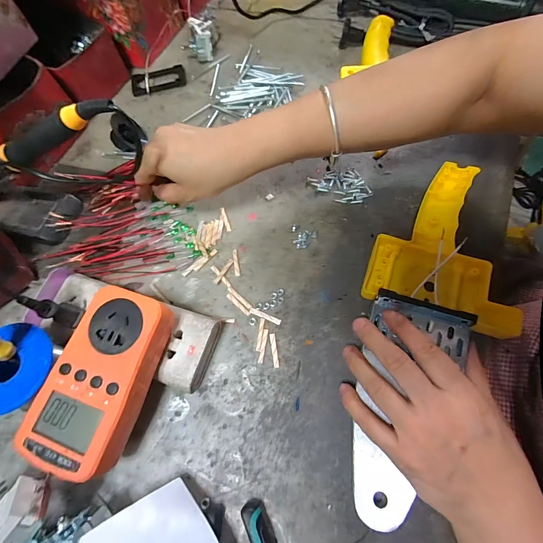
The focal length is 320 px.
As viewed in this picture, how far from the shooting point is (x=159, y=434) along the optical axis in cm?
26.8

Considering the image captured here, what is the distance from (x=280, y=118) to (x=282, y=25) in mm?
340

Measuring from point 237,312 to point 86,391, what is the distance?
0.442ft

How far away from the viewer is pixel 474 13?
0.444 meters

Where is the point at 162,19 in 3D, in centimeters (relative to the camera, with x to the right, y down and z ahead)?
(-16.0, -37.1, 47.6)

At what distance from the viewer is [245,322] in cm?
30.4

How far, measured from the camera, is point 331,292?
309mm

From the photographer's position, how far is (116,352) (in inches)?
9.28

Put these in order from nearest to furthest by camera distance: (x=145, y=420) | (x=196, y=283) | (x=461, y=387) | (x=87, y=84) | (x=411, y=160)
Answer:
(x=461, y=387)
(x=145, y=420)
(x=196, y=283)
(x=411, y=160)
(x=87, y=84)

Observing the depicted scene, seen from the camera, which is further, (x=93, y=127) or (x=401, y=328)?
(x=93, y=127)

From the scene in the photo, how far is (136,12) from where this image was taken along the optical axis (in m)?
0.431

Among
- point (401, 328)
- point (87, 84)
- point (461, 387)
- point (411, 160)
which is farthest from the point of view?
point (87, 84)

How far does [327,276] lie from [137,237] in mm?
203

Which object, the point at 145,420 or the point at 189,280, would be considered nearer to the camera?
the point at 145,420

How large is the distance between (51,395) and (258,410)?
0.503ft

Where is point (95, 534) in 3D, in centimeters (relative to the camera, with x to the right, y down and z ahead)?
(-10.8, 16.1, 19.8)

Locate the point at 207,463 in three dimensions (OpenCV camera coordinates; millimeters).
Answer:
(-51, 152, 257)

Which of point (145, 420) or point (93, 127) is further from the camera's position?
point (93, 127)

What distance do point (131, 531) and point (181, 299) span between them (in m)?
0.179

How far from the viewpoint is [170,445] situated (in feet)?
0.866

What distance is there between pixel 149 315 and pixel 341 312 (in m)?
0.166

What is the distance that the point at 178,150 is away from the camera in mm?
283

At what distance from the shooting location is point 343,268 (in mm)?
318
